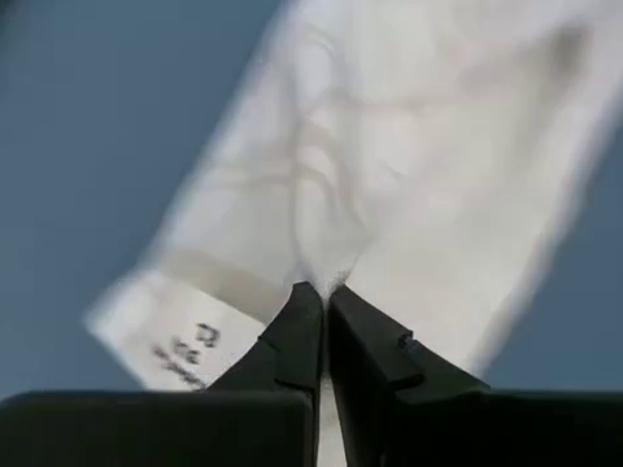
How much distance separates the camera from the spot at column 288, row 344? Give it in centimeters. 7.2 cm
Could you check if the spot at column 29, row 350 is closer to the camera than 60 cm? yes
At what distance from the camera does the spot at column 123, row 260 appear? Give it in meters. 0.271 m
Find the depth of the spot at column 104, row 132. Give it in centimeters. 26.5 cm
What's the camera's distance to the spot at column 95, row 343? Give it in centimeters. 26.8 cm
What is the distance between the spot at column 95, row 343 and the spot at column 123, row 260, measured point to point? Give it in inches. 2.3 in
